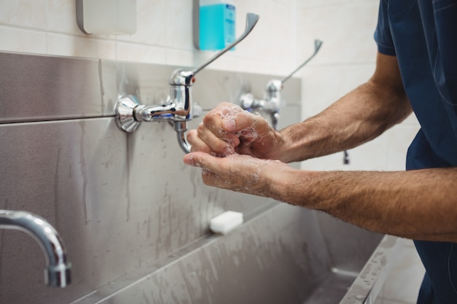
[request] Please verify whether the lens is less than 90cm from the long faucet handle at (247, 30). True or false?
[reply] False.
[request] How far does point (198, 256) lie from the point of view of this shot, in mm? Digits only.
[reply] 1372
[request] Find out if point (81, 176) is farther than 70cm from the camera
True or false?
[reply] True.
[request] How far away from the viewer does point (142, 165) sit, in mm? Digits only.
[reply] 1290
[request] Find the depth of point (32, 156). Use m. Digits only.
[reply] 1.076
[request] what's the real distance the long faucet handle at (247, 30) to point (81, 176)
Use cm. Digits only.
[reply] 37.5
